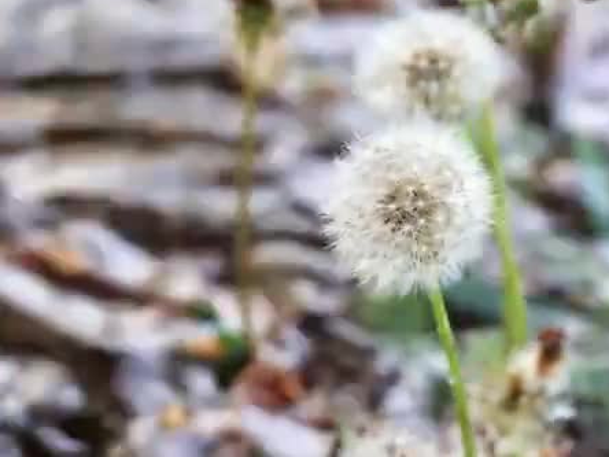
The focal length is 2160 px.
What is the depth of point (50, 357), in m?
0.68
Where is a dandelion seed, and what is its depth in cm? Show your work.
Location: (409, 207)
Endpoints: (357, 276), (460, 136)
Size in the image = √((460 - 357)² + (276 - 136)²) = 174 px
Actual size ≈ 4.4 cm
Distance = focal length × actual size / size in the image = 2160 × 4.4 / 174 = 54.6 cm
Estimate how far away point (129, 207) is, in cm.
78.3
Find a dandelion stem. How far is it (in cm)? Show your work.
Location: (246, 190)
Endpoints: (248, 41), (248, 343)
Size in the image = 343 - 41 = 302 px
Actual size ≈ 9.6 cm
Distance = focal length × actual size / size in the image = 2160 × 9.6 / 302 = 68.7 cm
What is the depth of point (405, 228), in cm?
54.2
